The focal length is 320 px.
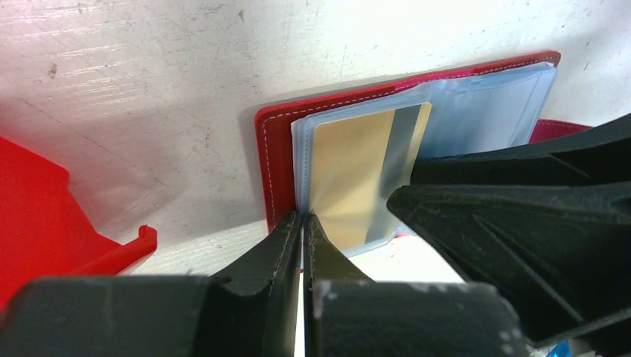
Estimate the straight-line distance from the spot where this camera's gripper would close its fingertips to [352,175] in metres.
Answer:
0.030

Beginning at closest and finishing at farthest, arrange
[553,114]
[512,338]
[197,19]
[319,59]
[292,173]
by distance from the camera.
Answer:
[512,338] → [197,19] → [319,59] → [292,173] → [553,114]

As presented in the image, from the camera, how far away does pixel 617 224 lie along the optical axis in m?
0.100

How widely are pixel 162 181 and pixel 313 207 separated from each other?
0.064 metres

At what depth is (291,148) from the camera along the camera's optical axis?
0.430ft

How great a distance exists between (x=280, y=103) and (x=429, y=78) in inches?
2.65

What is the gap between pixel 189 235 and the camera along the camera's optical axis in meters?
0.140

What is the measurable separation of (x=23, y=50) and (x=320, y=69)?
3.38 inches

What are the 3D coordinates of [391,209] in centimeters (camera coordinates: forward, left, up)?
(14.8, -3.6, -1.2)

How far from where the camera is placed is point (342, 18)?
0.110 m

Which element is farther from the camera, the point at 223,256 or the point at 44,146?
the point at 223,256

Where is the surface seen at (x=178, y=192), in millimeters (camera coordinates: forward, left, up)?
(125, 53, -4)

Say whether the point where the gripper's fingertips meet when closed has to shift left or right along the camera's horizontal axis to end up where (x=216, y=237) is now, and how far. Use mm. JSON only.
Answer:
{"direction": "left", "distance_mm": 39}

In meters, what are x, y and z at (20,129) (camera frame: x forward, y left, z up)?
(0.092, 0.085, 0.015)

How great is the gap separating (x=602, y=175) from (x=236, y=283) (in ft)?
0.478

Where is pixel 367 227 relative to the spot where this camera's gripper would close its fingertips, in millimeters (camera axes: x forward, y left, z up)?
(23, -34, -7)

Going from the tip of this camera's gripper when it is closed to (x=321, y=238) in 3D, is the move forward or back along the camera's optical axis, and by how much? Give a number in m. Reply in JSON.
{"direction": "back", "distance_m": 0.041}

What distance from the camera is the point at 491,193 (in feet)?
0.401

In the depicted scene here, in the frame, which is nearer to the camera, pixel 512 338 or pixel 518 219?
pixel 512 338

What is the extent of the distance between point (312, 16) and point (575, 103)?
0.615 ft

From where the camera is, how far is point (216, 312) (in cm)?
3.8

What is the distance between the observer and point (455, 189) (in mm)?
132

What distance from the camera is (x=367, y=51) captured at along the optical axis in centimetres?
12.1

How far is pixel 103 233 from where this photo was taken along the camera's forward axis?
0.403 ft

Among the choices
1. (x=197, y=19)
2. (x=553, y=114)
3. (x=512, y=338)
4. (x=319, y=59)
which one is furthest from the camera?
(x=553, y=114)

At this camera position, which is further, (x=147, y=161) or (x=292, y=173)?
(x=292, y=173)

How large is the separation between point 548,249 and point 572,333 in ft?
0.099
